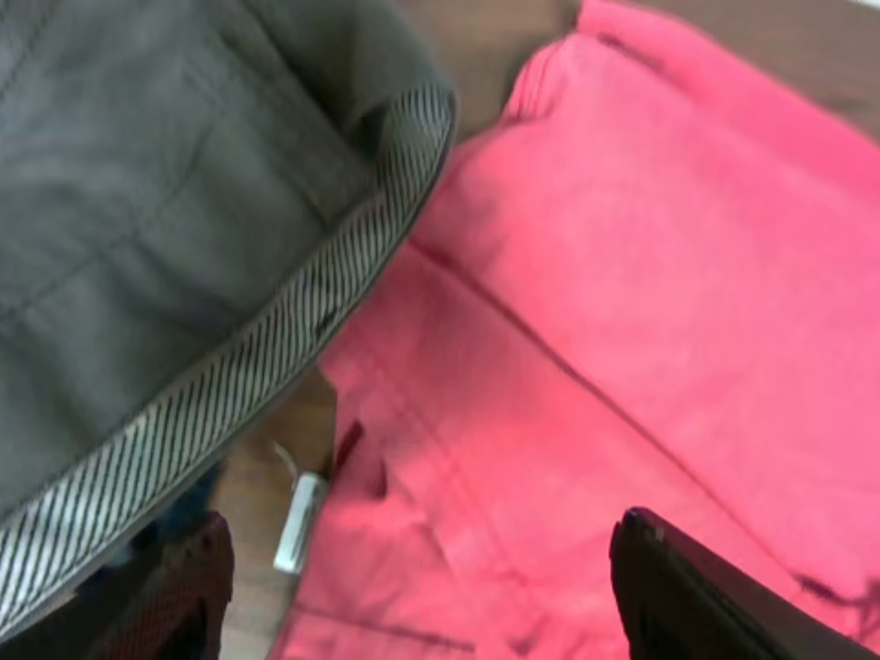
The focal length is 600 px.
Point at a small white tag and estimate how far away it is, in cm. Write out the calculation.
Location: (312, 484)
Endpoints: (286, 572), (314, 474)
Span in pixels = √((314 − 286)² + (572 − 474)²) = 102 px
True span ≈ 3.4 cm
Depth = focal length × true span / span in pixels = 600 × 3.4 / 102 = 20.0 cm
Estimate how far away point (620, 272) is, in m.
0.256
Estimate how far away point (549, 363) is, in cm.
24.0
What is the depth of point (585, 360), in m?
0.244
